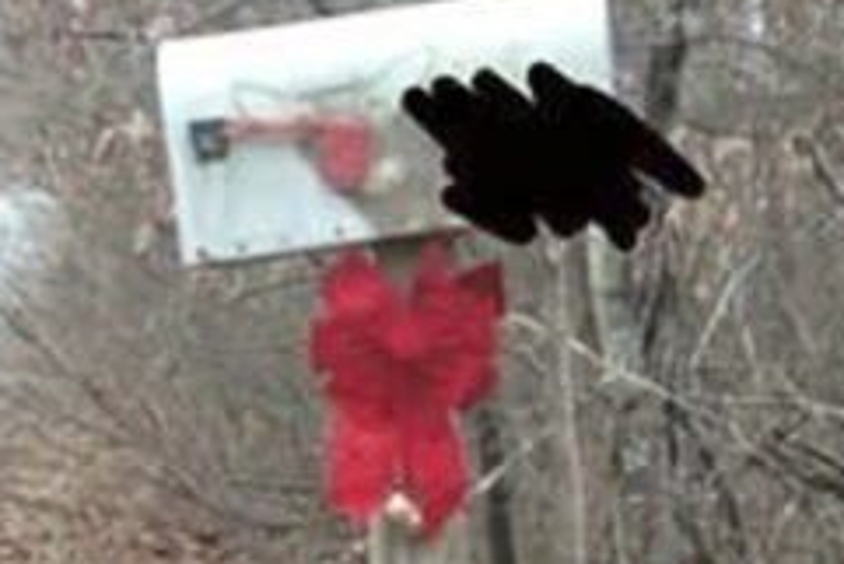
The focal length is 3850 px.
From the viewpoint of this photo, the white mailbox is 4.26 metres away.
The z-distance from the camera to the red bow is 4.48 metres.
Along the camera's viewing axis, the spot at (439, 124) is 4.17 metres out.
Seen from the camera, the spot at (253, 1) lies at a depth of 4.27 metres.
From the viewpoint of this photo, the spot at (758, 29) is 4.47 metres away.
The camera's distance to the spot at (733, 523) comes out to 4.68 metres.
